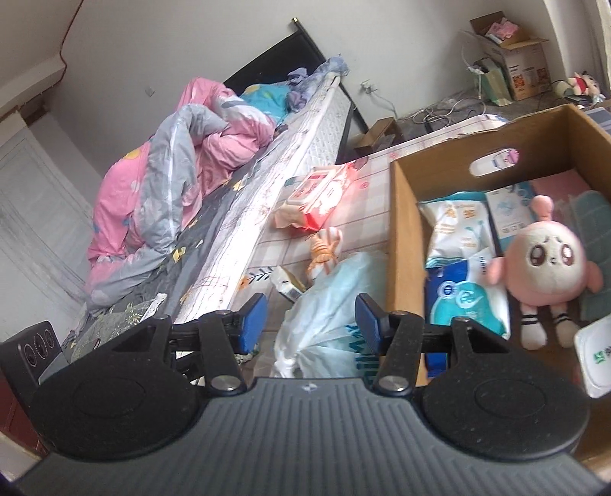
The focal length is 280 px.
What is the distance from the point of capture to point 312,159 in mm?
1087

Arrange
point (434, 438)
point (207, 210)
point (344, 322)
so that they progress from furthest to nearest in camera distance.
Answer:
point (207, 210) → point (344, 322) → point (434, 438)

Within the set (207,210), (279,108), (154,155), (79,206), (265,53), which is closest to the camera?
(154,155)

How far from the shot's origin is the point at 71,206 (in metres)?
2.093

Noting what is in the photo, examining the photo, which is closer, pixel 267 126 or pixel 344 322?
pixel 344 322

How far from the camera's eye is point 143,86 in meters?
2.048

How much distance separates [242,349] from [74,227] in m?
3.043

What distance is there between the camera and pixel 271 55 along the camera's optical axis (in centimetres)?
167.9

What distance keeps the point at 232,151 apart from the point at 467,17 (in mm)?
1680

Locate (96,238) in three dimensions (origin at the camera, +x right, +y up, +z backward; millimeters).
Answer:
(-1103, -27, -1176)

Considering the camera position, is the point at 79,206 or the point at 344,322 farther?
the point at 79,206

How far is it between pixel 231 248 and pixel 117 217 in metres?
0.896

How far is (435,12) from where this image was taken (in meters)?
1.256

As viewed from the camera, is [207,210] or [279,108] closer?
[207,210]

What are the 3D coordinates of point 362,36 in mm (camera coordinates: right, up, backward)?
(339, 1282, -1518)

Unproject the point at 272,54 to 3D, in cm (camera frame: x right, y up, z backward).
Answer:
(-25.9, 122.7, -167.4)

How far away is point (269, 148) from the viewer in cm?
107.9

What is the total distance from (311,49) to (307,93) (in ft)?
1.752

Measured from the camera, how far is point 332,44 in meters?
1.602

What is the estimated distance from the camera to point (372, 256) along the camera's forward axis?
0.307m

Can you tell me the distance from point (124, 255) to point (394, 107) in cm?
193.3

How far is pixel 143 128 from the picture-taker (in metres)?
2.406

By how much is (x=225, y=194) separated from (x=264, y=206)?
1.073 feet
